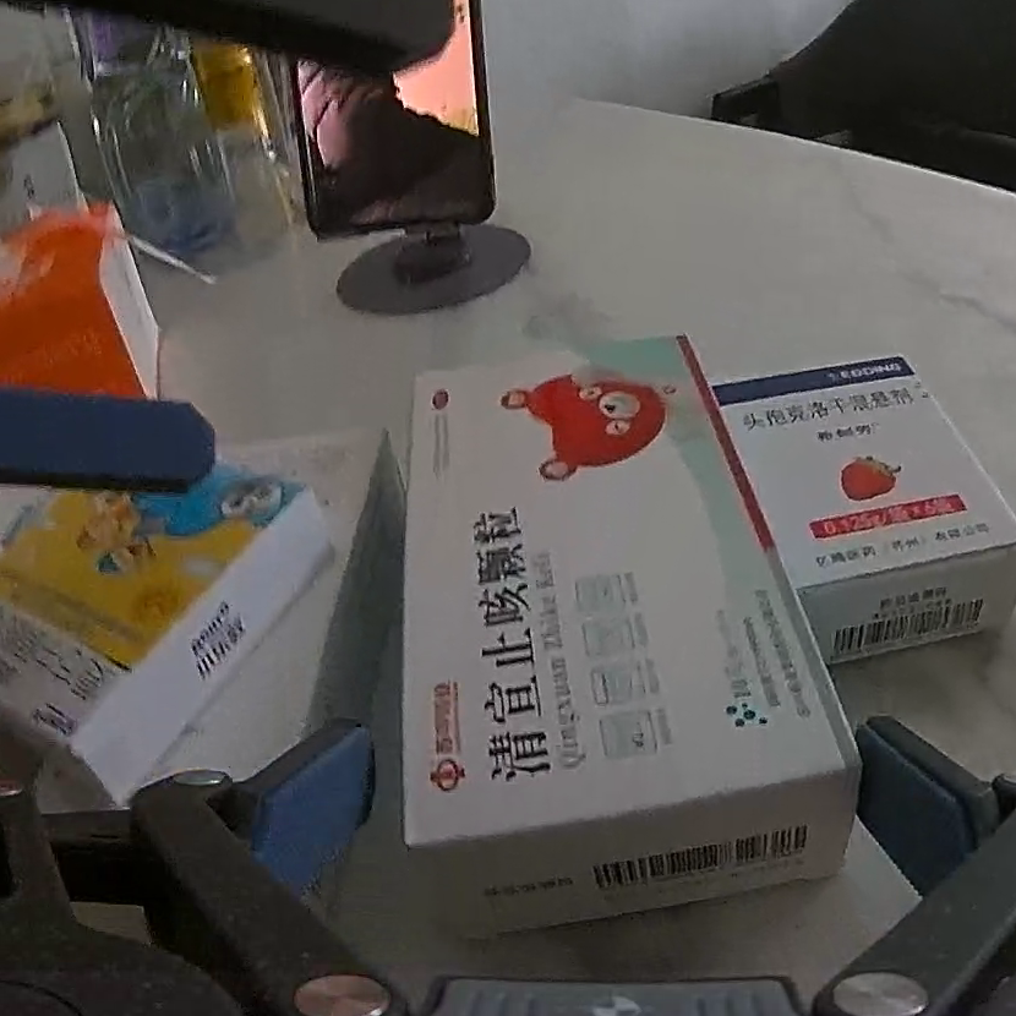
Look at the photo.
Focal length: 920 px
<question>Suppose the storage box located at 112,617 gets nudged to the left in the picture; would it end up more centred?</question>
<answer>no</answer>
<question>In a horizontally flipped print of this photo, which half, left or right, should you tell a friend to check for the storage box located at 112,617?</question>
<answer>right</answer>
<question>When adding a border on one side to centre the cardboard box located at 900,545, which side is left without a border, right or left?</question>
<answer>left</answer>
